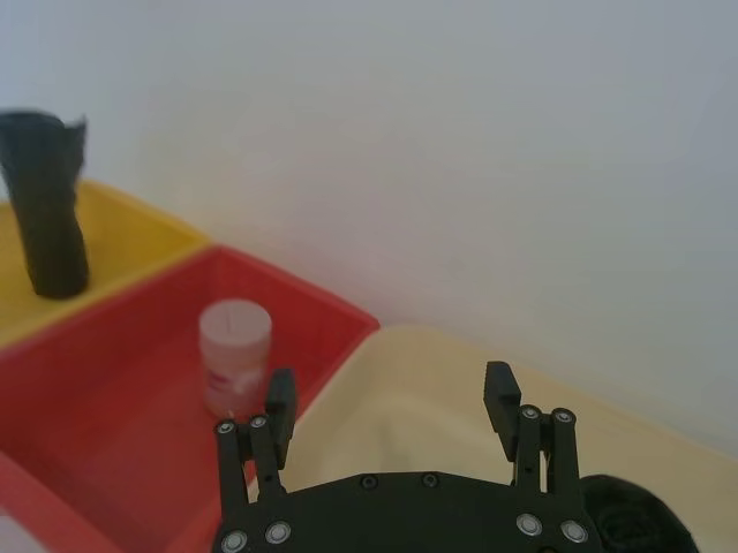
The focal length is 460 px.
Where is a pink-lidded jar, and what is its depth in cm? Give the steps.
Location: (234, 325)
Edges: (202, 358), (268, 358)
Size in pixels = 268 - 202 = 66 px
Real size: about 4.5 cm
Distance from the camera = focal length * real size / size in pixels = 460 * 4.5 / 66 = 31.4 cm
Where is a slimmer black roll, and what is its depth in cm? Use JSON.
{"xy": [42, 150], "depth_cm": 34.0}
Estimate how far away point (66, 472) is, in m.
0.29
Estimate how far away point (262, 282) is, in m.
0.41
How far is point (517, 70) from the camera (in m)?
0.31
